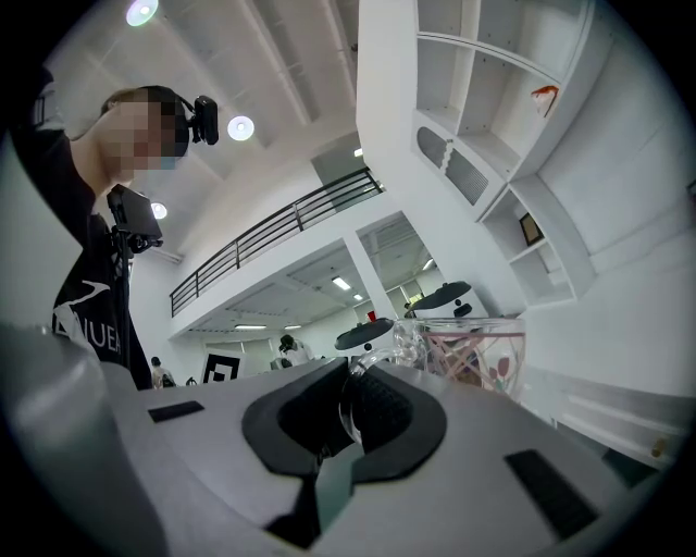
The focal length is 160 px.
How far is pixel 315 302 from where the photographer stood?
535.5cm

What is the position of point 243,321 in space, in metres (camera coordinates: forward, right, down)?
(4.220, -3.156, 1.317)

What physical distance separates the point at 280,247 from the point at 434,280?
5.93 meters

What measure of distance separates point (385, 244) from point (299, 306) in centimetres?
333.7

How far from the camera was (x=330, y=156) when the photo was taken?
334.5 cm

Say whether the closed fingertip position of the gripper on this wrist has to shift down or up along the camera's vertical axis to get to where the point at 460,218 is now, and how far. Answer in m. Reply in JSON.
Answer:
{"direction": "up", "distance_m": 0.525}

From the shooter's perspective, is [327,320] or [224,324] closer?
[224,324]

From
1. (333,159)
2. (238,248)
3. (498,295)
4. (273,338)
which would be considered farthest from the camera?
(273,338)

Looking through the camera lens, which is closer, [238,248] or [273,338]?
[238,248]

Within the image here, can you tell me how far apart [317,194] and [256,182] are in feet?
6.11

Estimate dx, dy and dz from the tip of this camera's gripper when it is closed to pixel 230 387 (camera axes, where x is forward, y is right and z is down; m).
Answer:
(-0.051, -0.048, -0.003)

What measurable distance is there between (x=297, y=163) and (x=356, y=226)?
246.8 centimetres

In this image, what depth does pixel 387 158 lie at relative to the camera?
180.6 cm

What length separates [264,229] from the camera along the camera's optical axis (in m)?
3.03

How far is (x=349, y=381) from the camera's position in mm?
100

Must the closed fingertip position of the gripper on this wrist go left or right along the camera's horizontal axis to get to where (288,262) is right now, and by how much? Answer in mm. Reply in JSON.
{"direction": "left", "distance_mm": 997}

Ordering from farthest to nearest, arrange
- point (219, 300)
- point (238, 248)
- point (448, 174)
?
point (238, 248) > point (219, 300) > point (448, 174)

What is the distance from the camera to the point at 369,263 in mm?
2227

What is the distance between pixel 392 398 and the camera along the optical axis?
2.69 inches

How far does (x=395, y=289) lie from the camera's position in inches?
264.91

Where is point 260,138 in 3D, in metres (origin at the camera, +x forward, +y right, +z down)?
(3.006, -2.211, -3.377)

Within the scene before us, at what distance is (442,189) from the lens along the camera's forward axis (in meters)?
1.19

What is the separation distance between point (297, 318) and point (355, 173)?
543.9 centimetres

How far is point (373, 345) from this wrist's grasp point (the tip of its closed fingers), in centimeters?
107.3

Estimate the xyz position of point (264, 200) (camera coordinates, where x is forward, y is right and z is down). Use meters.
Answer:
(3.243, -1.927, -1.702)

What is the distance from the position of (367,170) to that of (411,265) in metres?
3.83

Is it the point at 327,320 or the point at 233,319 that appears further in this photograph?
the point at 327,320
